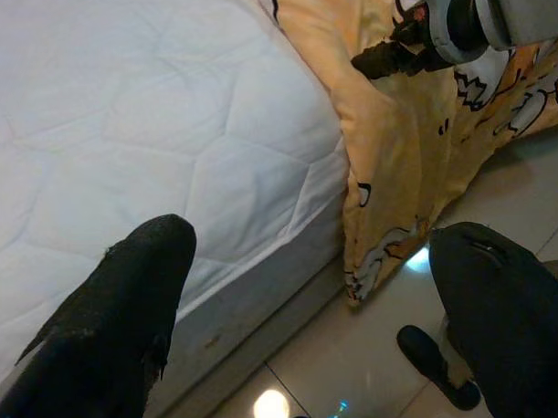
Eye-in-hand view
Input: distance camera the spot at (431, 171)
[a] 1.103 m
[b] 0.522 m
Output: b
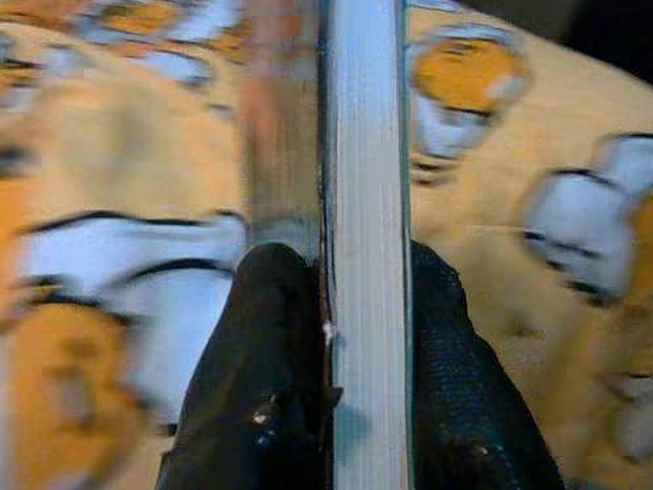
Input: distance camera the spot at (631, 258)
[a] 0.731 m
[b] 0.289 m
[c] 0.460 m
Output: c
